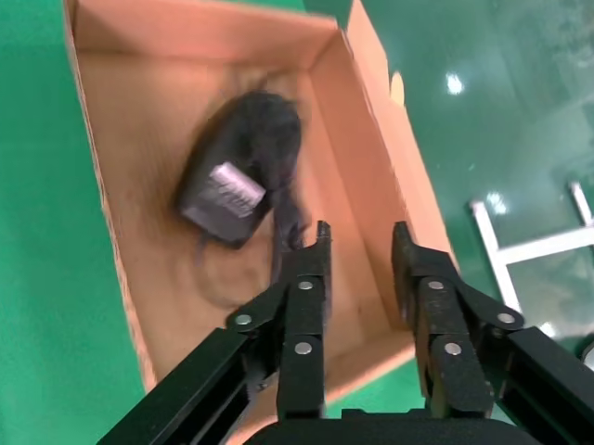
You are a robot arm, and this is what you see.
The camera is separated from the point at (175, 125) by 27.4cm.
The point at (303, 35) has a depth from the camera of 30.4cm.
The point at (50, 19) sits 25.4cm from the camera.
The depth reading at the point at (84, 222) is 22.7cm.
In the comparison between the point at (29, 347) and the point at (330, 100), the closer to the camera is the point at (29, 347).
